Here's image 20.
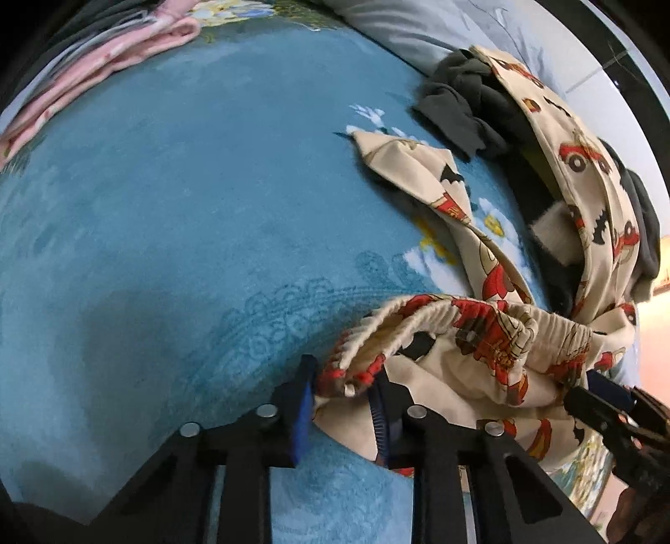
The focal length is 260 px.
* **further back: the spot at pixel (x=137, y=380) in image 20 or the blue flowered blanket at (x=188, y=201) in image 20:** The blue flowered blanket at (x=188, y=201) in image 20
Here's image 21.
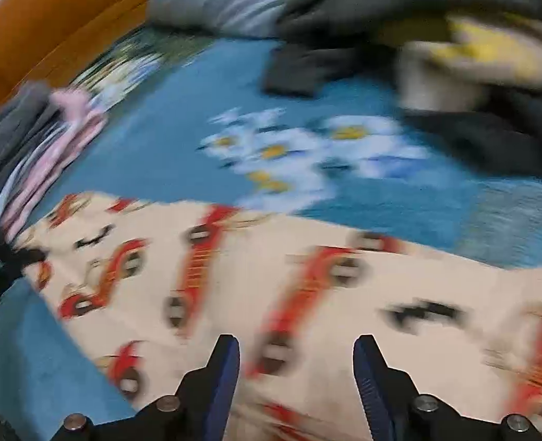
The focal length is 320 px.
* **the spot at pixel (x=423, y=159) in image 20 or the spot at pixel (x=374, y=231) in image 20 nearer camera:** The spot at pixel (x=374, y=231) in image 20
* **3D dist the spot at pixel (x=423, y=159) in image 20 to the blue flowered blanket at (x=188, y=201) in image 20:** 5.9 inches
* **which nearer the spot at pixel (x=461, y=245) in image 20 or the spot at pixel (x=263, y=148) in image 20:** The spot at pixel (x=263, y=148) in image 20
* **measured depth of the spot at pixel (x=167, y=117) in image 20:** 3.9 inches
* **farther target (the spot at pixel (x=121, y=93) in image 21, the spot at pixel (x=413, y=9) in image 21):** The spot at pixel (x=121, y=93) in image 21
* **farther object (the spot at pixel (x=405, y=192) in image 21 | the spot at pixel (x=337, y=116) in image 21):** The spot at pixel (x=337, y=116) in image 21
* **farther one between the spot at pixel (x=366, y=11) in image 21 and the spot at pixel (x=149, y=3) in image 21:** The spot at pixel (x=149, y=3) in image 21
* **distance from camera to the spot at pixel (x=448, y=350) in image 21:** 5.5 inches
